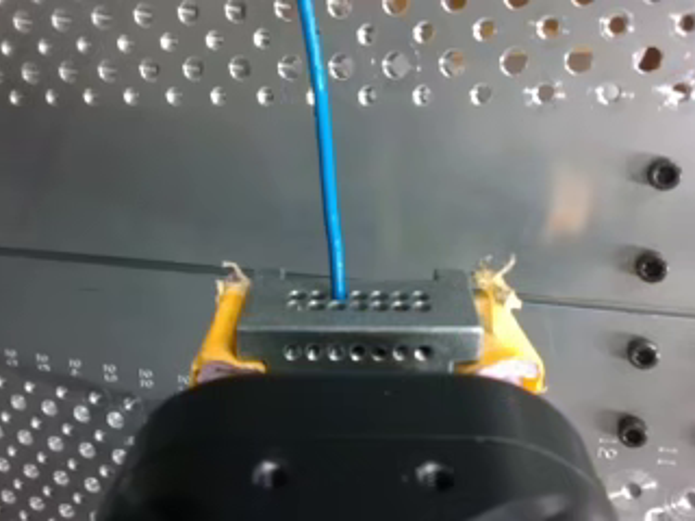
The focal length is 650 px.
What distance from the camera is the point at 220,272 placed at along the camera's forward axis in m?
0.28

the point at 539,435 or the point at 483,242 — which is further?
the point at 483,242

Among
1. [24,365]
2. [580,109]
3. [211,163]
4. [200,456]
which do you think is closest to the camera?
[200,456]

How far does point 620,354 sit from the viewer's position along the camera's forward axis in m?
0.22

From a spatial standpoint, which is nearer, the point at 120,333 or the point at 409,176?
the point at 409,176

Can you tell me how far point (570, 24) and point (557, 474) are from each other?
170 millimetres

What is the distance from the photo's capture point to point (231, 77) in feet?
0.83

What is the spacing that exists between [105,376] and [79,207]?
0.08 metres

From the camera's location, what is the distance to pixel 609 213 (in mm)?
215

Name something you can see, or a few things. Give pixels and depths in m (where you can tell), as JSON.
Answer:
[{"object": "connector", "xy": [355, 311], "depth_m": 0.114}, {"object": "blue cable", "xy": [324, 140]}]

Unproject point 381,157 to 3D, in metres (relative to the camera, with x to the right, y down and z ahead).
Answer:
(0.012, -0.037, 0.238)

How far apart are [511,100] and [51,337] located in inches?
9.43

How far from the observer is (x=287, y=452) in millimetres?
76

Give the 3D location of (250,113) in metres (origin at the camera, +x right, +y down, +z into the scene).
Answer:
(-0.037, -0.056, 0.252)

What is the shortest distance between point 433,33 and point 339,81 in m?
0.04

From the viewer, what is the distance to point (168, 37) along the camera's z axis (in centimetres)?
25.8

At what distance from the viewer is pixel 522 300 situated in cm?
23.2

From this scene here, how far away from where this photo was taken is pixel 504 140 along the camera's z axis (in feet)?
0.72
